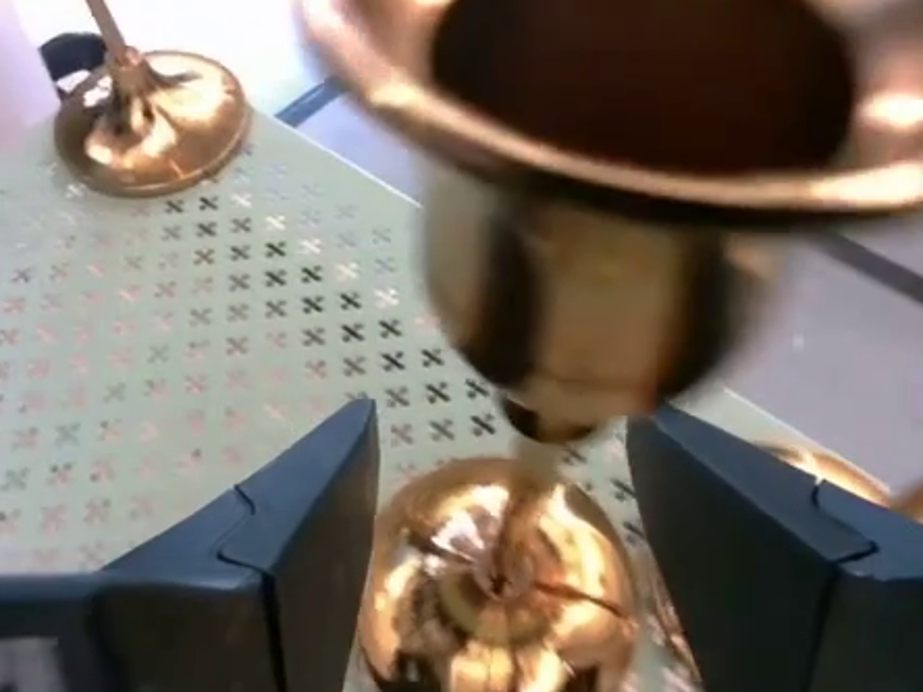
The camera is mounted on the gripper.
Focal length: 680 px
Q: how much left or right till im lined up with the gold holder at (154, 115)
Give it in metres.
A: 0.113 metres to the left
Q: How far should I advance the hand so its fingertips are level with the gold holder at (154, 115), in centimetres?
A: around 14.3 centimetres
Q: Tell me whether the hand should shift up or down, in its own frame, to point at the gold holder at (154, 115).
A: up
